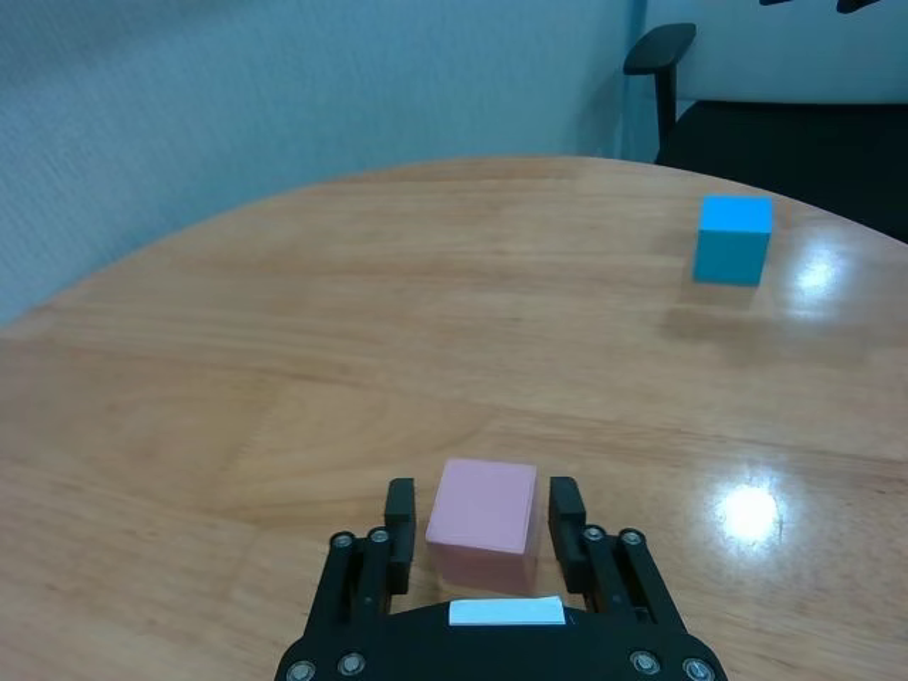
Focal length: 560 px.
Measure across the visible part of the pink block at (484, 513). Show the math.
Actual span ≈ 4.2 cm
Edges: (478, 588), (489, 461)
Apparent span = sqrt((489 - 478)^2 + (588 - 461)^2) = 127 px
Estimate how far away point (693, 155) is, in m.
0.991
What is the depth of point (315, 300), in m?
0.320
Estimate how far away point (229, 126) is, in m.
0.462
